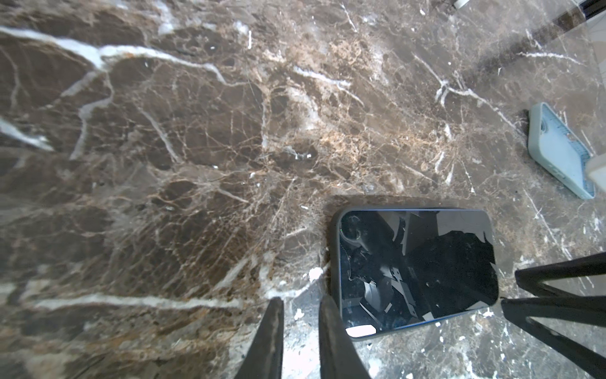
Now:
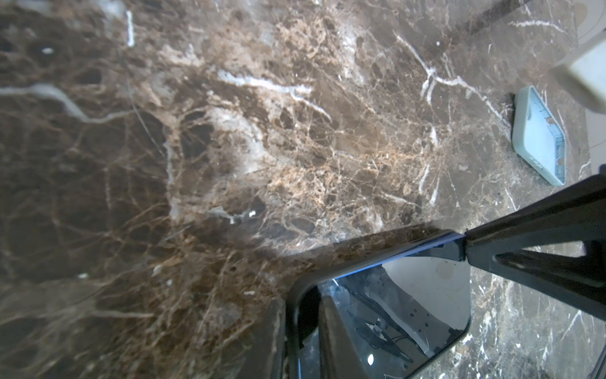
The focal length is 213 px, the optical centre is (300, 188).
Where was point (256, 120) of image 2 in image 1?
[314, 98]
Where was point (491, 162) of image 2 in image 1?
[506, 162]
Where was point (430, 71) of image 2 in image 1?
[443, 82]
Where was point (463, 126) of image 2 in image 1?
[475, 127]
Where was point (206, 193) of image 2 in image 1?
[282, 136]
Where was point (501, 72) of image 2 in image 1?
[512, 90]
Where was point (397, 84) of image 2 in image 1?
[415, 88]
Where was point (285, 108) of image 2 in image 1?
[333, 93]
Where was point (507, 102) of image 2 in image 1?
[520, 115]
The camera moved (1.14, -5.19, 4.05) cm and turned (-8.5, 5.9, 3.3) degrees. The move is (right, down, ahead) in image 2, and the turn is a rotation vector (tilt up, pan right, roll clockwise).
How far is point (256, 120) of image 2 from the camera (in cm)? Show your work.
Match in image 1: (314, 98)
Lens distortion: small
With the camera's turn undone = (314, 98) rotated by (8.5, -5.9, -3.3) degrees = (286, 58)
Parallax in y = 58 − 120 = -62 px
Pixels from centre = 58 − 188 = -130 px
Depth = (focal length × move down − pixels from centre × move ahead) / parallax = (213 × (-5.19) − (-130) × 4.05) / (-62) = (-1105.47 − (-526.5)) / (-62) = -578.97 / (-62) = 9.3 cm
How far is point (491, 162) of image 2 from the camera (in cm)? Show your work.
Match in image 1: (506, 162)
Lens distortion: small
With the camera's turn undone = (506, 162) rotated by (8.5, -5.9, -3.3) degrees = (470, 122)
Parallax in y = 122 − 162 = -40 px
Pixels from centre = 122 − 188 = -66 px
Depth = (focal length × move down − pixels from centre × move ahead) / parallax = (213 × (-5.19) − (-66) × 4.05) / (-40) = (-1105.47 − (-267.3)) / (-40) = -838.17 / (-40) = 21.0 cm
